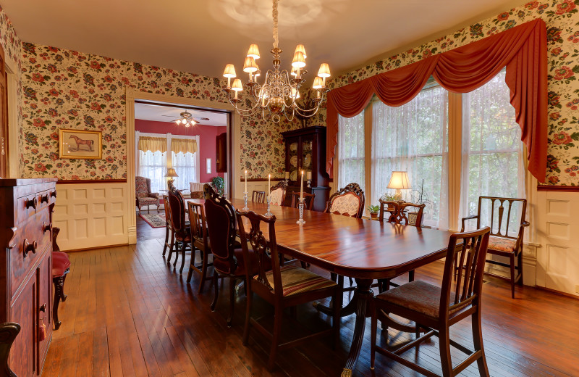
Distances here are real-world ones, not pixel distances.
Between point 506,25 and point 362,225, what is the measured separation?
2679mm

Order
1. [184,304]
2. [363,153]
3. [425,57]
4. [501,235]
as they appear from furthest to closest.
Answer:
[363,153] → [425,57] → [501,235] → [184,304]

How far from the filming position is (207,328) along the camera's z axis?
2201mm

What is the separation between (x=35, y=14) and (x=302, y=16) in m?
2.89

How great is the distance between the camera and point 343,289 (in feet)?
7.44

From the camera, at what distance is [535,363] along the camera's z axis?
1.80m

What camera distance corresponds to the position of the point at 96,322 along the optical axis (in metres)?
2.30

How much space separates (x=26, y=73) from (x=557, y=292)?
6.63 m

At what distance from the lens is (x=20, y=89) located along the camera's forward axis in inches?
153

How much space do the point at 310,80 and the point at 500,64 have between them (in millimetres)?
3110

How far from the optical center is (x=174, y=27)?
11.6 feet

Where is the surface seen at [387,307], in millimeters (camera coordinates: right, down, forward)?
(534, 648, 1648)

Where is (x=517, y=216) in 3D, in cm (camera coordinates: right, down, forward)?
(237, 29, 314)

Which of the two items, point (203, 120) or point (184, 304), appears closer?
point (184, 304)

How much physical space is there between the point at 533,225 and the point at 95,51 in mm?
5820

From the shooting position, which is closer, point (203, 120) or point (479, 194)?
point (479, 194)

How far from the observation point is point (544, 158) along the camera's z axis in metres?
2.86

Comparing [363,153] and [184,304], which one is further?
[363,153]

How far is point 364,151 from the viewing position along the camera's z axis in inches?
188

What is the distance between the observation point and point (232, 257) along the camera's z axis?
229cm

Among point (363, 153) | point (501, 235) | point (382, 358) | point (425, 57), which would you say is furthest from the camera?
point (363, 153)

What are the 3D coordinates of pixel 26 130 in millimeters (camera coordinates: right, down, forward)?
(-3526, -771, 4059)

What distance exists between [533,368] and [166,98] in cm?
535
